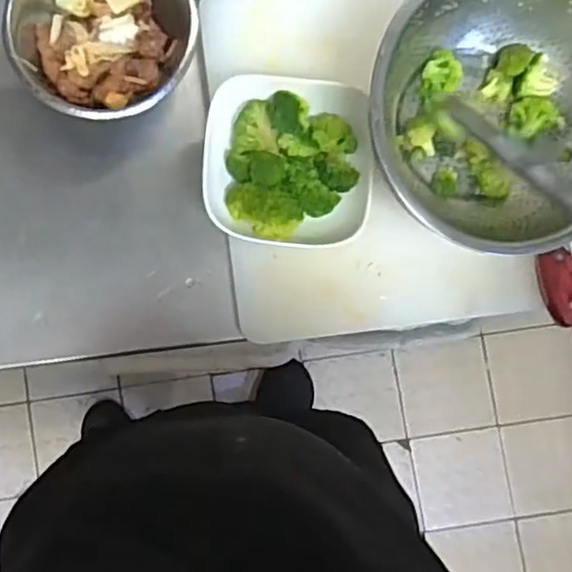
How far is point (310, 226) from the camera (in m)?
0.575
